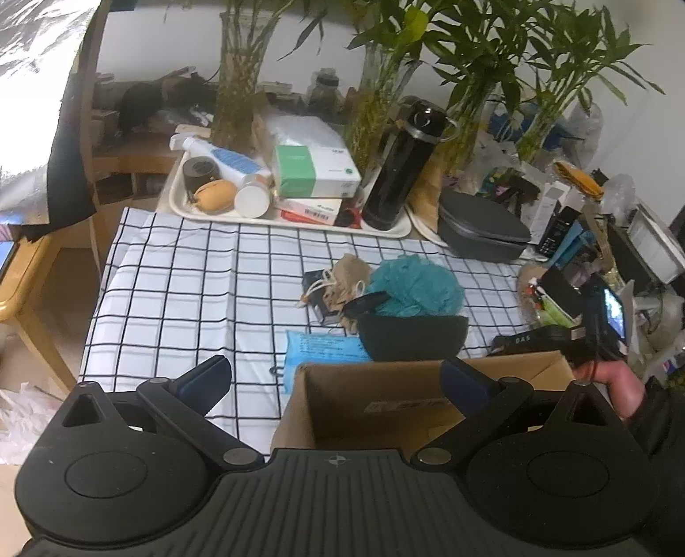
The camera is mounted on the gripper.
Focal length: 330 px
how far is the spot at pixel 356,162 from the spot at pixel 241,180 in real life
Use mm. 232
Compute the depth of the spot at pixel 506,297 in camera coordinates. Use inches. 23
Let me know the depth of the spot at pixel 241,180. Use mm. 503
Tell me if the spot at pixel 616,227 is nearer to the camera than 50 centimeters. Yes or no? No.
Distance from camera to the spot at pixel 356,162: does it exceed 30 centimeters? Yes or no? Yes.
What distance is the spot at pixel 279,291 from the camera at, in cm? 43
